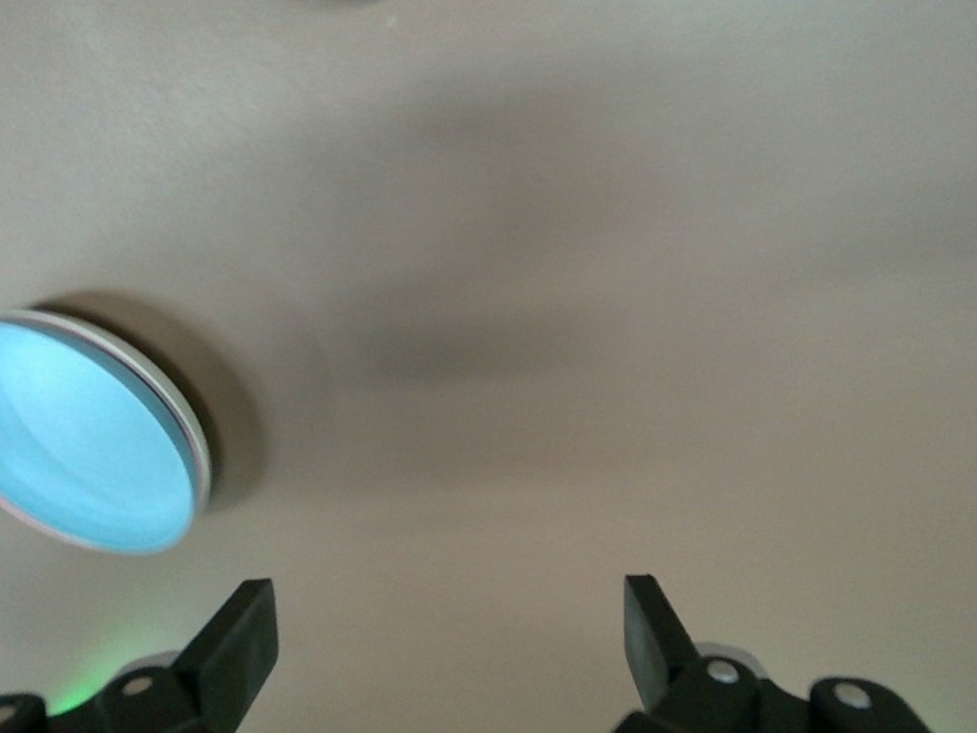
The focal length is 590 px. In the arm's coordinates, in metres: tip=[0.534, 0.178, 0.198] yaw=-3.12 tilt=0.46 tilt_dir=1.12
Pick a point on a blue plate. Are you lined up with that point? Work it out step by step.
Blue plate: at (86, 434)
Where the gripper would land: (547, 298)
Offset right in the picture ~ -0.292 m
Offset up in the picture ~ -0.095 m
Picture right, in the arm's axes = (cos(yaw), sin(yaw)) = (cos(-3.12), sin(-3.12)) = (-1.000, -0.022)
Picture up, in the arm's axes = (-sin(yaw), cos(yaw)) = (0.022, -1.000)
Move = offset right * picture right + offset up * picture up = -0.292 * (-1.000, -0.022) + (-0.095) * (0.022, -1.000) = (0.290, 0.101) m
Target = tip + move = (0.534, 0.178) + (0.290, 0.101) = (0.824, 0.279) m
Length of the move = sqrt(0.290**2 + 0.101**2) = 0.307 m
Lined up (within 0.02 m)? 0.307 >= 0.02, so no
